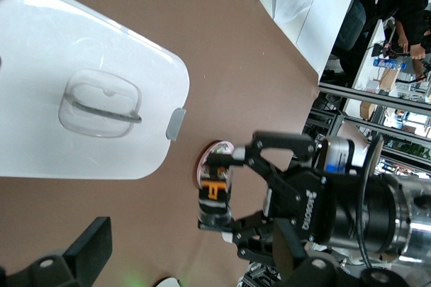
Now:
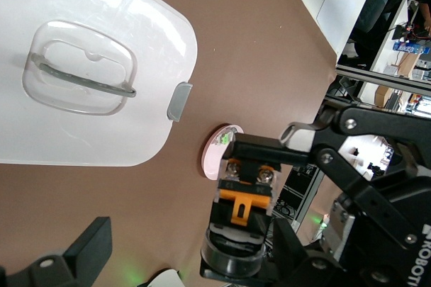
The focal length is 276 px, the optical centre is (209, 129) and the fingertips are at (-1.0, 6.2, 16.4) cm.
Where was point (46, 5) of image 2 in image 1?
[76, 59]
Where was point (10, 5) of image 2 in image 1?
[52, 61]
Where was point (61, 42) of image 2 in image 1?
[86, 84]
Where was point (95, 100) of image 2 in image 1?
[109, 126]
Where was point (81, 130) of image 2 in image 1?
[98, 150]
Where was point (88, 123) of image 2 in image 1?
[104, 145]
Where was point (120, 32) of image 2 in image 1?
[129, 73]
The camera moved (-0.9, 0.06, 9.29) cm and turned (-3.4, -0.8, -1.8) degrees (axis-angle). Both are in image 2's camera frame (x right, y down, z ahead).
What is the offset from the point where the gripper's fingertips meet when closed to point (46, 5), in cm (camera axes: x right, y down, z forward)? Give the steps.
Same point in image 1: (76, 59)
Lens distortion: small
Without the rotation = (76, 59) rotated by (3.4, 0.8, 1.8) degrees = (81, 38)
Shift in x = 81 - 46 = 35 px
Pixels from centre = 81 - 209 = -128 px
Depth = (focal length × move right - pixels from centre × move ahead) / shift = (276 × (-0.9) - (-128) × 9.29) / 35 = (-248.4 - (-1189.12)) / 35 = 940.72 / 35 = 26.9 cm
Right of the camera ≈ -16.1 cm
Down from the camera ≈ -12.2 cm
From the fingertips = (right, down, depth) - fingertips = (-16.1, -12.2, 26.9) - (-1.0, 6.2, 16.4) = (-15.1, -18.4, 10.5) cm
Would the fingertips close on that exact spot? no
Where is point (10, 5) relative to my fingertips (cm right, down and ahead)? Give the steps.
Same point in image 1: (52, 61)
Lens distortion: small
Without the rotation = (52, 61) rotated by (3.4, 0.8, 1.8) degrees = (57, 39)
Shift in x = 57 - 10 = 47 px
Pixels from centre = 57 - 209 = -152 px
Depth = (focal length × move right - pixels from centre × move ahead) / shift = (276 × (-0.9) - (-152) × 9.29) / 47 = (-248.4 - (-1412.08)) / 47 = 1163.68 / 47 = 24.8 cm
Right of the camera ≈ -18.1 cm
Down from the camera ≈ -11.2 cm
From the fingertips = (right, down, depth) - fingertips = (-18.1, -11.2, 24.8) - (-1.0, 6.2, 16.4) = (-17.1, -17.4, 8.4) cm
Would the fingertips close on that exact spot? no
